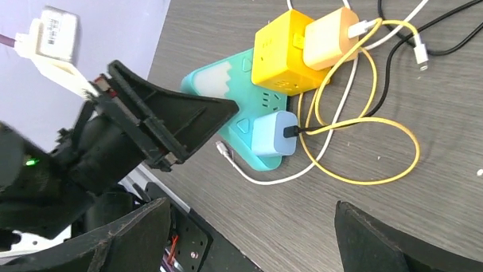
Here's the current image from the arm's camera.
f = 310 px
What distance is the pale yellow plug at (328,41) from the robot's fingertips? No need to be exact.
Answer:
19 cm
